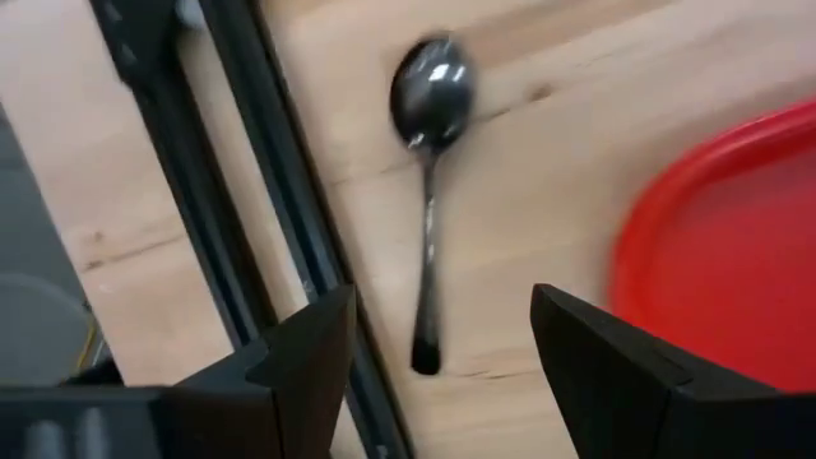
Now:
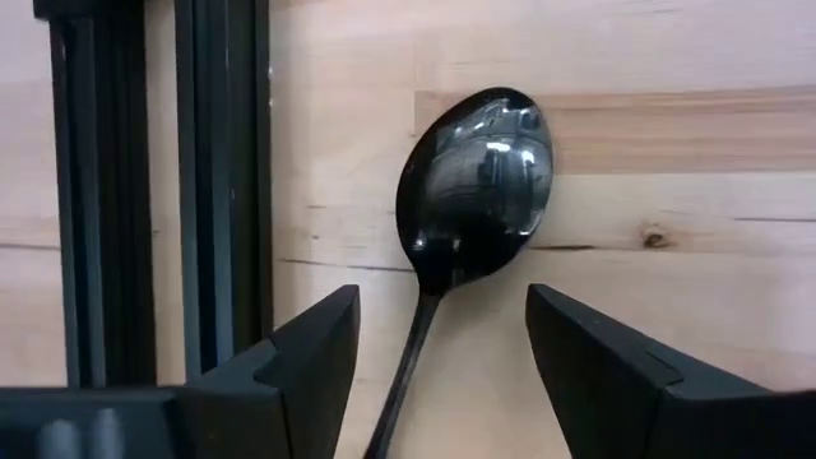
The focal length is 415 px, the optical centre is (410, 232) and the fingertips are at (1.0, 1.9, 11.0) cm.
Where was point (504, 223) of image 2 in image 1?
[454, 114]
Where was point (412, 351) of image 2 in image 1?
[427, 211]
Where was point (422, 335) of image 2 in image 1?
[431, 201]
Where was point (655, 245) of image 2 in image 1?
[541, 96]
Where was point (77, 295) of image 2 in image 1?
[210, 261]
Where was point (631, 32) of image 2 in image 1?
out of view
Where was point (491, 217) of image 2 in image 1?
[446, 112]
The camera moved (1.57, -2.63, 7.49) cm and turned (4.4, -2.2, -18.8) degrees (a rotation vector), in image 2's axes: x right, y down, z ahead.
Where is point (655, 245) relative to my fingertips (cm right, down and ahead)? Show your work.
In image 1: (541, 96)
Lens distortion: small
Corrected for the turn = (541, 96) rotated by (-4.4, 2.2, 18.8) degrees = (588, 180)
Parallax in x = 588 - 655 = -67 px
Pixels from centre = 588 - 410 = 178 px
Depth = (focal length * move right - pixels from centre * move ahead) / parallax = (415 * 1.57 - 178 * 7.49) / (-67) = (651.55 - 1333.22) / (-67) = -681.67 / (-67) = 10.2 cm
Right of the camera = (x - centre x) * depth / focal length = (655 - 410) * 10.2 / 415 = 6.0 cm
Down from the camera = (y - centre y) * depth / focal length = (245 - 232) * 10.2 / 415 = 0.3 cm
Offset = (right, down, depth) - fingertips = (6.0, 0.3, 10.2) - (1.0, 1.9, 11.0) = (5.0, -1.6, -0.8) cm
Would closing now pinch that exact spot? no
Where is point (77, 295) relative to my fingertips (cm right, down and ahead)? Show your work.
In image 1: (210, 261)
Lens distortion: small
Corrected for the turn = (210, 261) rotated by (-4.4, 2.2, 18.8) degrees = (225, 229)
Parallax in x = 225 - 77 = 148 px
Pixels from centre = 225 - 410 = -185 px
Depth = (focal length * move right - pixels from centre * move ahead) / parallax = (415 * 1.57 - (-185) * 7.49) / 148 = (651.55 - (-1385.65)) / 148 = 2037.2 / 148 = 13.8 cm
Right of the camera: about -11.3 cm
Down from the camera: about 2.1 cm
Offset = (right, down, depth) - fingertips = (-11.3, 2.1, 13.8) - (1.0, 1.9, 11.0) = (-12.3, 0.2, 2.8) cm
Would closing now pinch that exact spot? no
